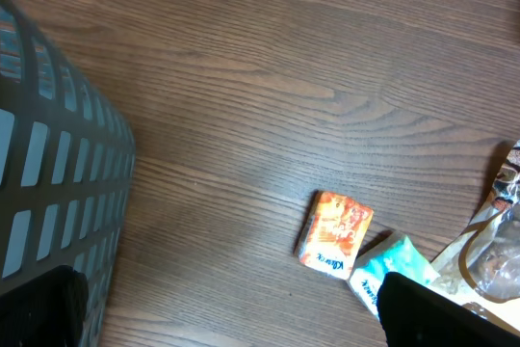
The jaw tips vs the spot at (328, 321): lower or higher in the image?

Higher.

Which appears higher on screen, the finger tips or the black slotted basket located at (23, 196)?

The black slotted basket located at (23, 196).

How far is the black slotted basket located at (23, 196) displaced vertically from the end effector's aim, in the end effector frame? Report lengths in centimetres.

Up by 1cm.

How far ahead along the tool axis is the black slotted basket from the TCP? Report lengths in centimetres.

4cm.

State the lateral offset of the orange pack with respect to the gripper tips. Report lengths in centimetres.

Right by 11cm.

